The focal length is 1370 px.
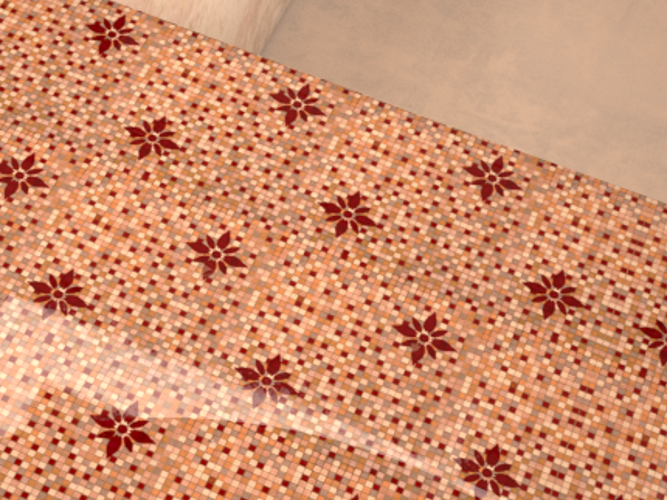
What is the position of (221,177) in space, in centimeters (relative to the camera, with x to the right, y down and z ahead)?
(-30, -19, 362)

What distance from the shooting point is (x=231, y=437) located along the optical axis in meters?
3.22

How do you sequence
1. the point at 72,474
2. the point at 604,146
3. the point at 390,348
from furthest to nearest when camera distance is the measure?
1. the point at 604,146
2. the point at 390,348
3. the point at 72,474

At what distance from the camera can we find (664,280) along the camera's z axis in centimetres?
359

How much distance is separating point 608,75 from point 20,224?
16.8ft

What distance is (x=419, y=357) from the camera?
3.39 m

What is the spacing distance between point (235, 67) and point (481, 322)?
3.32ft

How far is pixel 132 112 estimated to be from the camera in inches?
146

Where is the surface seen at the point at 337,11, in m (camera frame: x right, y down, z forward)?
(0.02, -1.38, 7.98)

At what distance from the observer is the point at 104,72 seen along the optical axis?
148 inches

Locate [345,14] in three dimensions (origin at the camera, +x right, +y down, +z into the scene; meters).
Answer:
(0.06, -1.36, 7.97)

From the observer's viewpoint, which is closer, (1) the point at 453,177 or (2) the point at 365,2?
(1) the point at 453,177

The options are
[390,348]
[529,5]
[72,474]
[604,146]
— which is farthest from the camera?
[529,5]

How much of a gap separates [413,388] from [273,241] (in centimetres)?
53

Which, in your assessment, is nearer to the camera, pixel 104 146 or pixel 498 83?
pixel 104 146

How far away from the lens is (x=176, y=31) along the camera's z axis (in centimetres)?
387

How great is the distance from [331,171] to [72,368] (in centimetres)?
89

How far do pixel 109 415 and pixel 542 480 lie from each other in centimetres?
103

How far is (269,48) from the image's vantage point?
7.77 meters

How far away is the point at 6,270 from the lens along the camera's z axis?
3392 millimetres

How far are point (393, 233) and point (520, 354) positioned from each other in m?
0.46

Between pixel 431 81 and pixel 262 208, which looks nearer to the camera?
pixel 262 208

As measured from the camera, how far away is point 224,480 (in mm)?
3156
